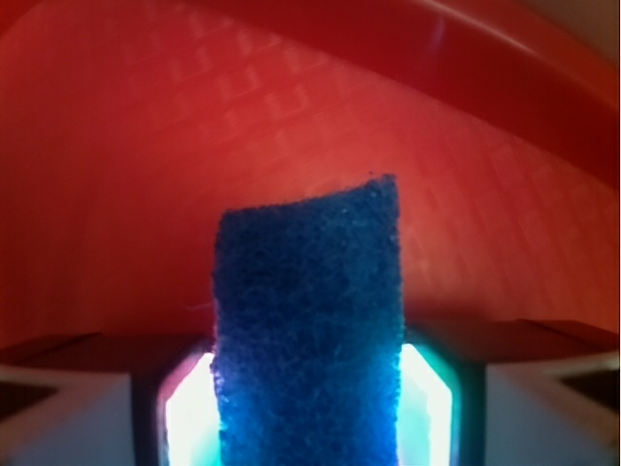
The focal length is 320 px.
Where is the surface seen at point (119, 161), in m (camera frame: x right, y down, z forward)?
(-0.043, -0.018, 0.076)

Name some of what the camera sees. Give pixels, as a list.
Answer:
- sponge [309,292]

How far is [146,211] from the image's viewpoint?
7.6 centimetres

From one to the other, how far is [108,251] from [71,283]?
0.012 meters

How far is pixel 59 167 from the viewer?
0.075 m

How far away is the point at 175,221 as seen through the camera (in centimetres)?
7.6

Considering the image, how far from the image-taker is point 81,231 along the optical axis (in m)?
0.075

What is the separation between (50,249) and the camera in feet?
0.245

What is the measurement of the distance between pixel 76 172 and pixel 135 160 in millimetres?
15

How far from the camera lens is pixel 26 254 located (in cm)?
7.4

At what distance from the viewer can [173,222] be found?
0.076 m

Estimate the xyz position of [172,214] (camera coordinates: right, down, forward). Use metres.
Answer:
(-0.029, -0.006, 0.076)

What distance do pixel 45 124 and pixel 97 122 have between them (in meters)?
0.014

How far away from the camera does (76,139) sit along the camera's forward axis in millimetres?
76
